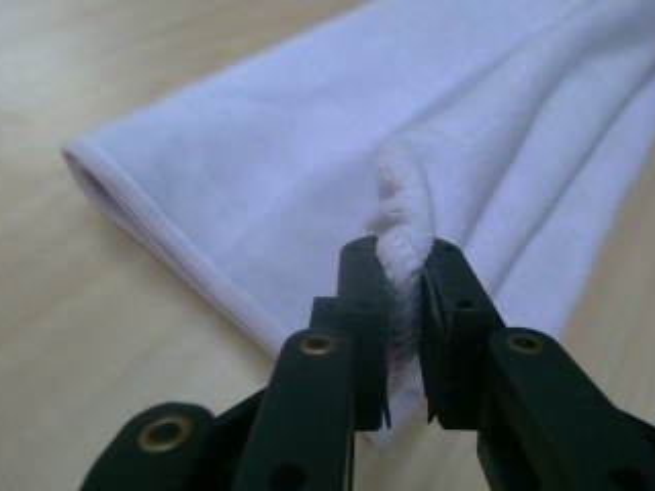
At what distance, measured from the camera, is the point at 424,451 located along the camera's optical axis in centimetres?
14.2

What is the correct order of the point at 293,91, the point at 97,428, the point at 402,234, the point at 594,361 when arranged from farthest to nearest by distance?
the point at 293,91
the point at 594,361
the point at 97,428
the point at 402,234

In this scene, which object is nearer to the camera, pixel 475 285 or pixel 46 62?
pixel 475 285

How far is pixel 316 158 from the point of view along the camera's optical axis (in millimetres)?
189

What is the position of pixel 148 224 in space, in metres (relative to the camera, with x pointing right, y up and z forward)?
(-0.058, 0.007, 0.147)

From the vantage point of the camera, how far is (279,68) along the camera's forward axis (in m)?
0.217

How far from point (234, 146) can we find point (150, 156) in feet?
0.111

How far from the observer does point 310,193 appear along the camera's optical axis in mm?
179

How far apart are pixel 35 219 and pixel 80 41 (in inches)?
4.30

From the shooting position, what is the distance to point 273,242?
16.7 centimetres

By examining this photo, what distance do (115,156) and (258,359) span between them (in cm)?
8.1

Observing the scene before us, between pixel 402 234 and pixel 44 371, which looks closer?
pixel 402 234

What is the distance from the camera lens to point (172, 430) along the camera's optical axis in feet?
0.195

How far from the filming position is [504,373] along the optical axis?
63 millimetres

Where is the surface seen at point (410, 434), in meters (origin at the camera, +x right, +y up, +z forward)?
(0.027, -0.062, 0.144)

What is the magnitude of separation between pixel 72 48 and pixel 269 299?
0.551ft

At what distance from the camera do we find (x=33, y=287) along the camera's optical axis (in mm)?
155

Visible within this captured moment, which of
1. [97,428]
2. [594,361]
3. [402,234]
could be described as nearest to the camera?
[402,234]

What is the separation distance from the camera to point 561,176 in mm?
197

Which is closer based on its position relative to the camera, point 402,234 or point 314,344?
point 314,344

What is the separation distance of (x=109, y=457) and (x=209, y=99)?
0.165 metres

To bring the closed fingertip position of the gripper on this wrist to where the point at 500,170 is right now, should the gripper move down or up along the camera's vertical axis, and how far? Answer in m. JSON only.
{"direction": "up", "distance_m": 0.038}

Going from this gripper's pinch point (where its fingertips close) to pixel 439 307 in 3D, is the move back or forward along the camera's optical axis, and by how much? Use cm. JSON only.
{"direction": "back", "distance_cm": 3.2}

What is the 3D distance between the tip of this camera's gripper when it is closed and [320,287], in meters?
0.056

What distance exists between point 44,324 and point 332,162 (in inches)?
4.69

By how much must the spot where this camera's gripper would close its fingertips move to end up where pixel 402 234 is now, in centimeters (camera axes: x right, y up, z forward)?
(0.1, 1.0, -0.9)

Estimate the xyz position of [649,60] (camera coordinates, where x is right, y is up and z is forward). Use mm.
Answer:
(196, 113, 256)
